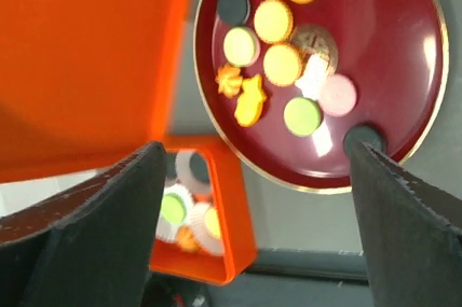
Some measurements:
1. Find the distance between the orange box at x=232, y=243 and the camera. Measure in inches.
21.0 inches
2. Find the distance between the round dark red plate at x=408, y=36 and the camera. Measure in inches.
16.2 inches
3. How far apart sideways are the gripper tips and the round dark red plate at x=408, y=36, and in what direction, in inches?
right 5.6 inches
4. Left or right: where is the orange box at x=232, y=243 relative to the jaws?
left
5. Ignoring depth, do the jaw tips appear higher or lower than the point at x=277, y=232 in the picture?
higher
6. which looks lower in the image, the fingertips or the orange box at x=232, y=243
the orange box at x=232, y=243
